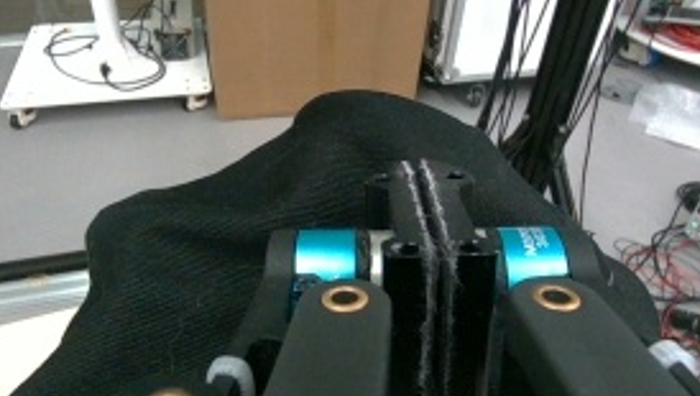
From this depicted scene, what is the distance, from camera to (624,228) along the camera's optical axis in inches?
65.59

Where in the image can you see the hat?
(200, 243)

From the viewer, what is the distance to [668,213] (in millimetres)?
1732

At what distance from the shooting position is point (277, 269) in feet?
0.285

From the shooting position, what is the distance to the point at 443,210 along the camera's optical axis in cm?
9.5

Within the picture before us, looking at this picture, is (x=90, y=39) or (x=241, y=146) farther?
(x=90, y=39)

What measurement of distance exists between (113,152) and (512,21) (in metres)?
1.297

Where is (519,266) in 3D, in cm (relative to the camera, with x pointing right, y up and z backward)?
(2.7, -1.1, -8.7)

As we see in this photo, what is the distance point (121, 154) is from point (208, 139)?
276mm

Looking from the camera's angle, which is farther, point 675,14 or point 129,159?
point 675,14

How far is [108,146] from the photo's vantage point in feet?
5.915

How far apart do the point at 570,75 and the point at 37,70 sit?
1797 millimetres

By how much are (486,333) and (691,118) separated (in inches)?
99.07

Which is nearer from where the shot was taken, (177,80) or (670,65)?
(177,80)

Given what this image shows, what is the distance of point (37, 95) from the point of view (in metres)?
1.861

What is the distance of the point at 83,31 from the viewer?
7.349 ft

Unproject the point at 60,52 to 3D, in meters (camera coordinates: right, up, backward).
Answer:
(-1.101, 0.554, -2.096)

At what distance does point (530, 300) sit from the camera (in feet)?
0.229
